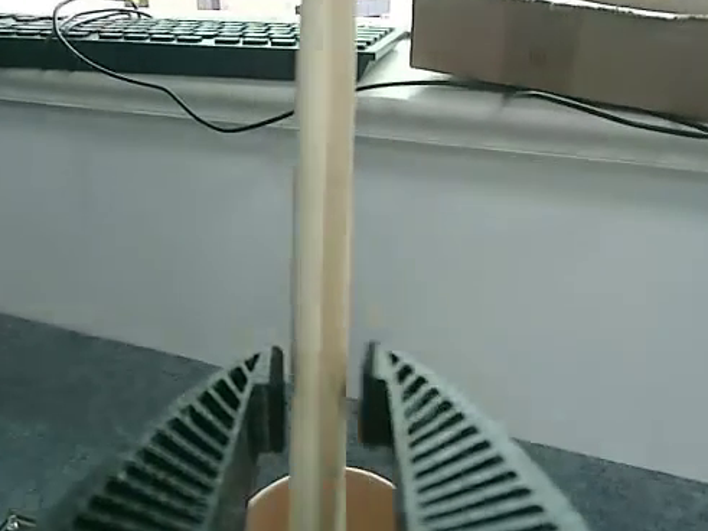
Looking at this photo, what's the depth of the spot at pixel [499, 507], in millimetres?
86 millimetres
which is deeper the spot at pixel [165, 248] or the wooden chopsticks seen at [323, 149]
The spot at pixel [165, 248]
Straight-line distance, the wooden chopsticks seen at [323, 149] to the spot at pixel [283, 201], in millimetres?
401 millimetres
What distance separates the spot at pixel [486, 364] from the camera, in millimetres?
512 millimetres
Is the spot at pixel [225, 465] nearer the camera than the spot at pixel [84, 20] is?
Yes
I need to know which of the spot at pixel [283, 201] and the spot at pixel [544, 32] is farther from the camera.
The spot at pixel [283, 201]
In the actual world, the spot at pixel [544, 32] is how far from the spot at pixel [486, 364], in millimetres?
250 millimetres
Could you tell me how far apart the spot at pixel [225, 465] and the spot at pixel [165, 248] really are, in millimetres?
513 millimetres
